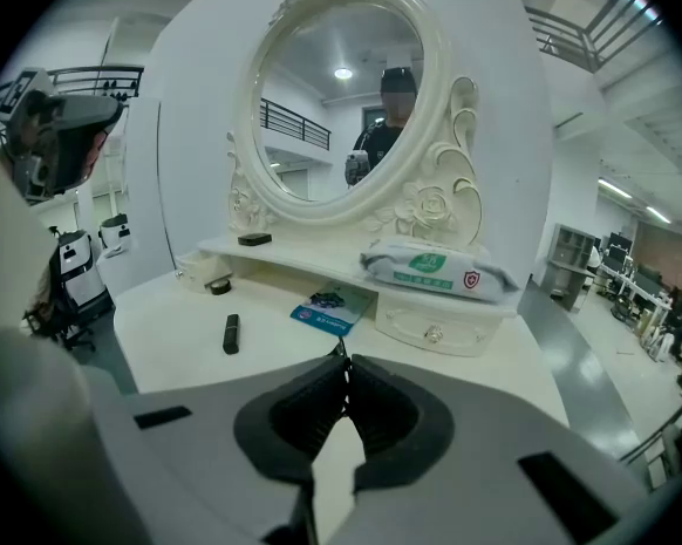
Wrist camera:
Input: How far is the surface at (415, 133) away from the surface at (468, 190), in inches? Reply in plain English.
Output: About 5.0 inches, straight-line.
Input: What's the distance from my viewpoint to the knob at (435, 328), in inches? Reply in plain English.
Output: I'd estimate 8.3 inches.
Input: Quick one: depth of the surface at (413, 290), in inches? Reply in plain English.
Output: It's 8.3 inches away.
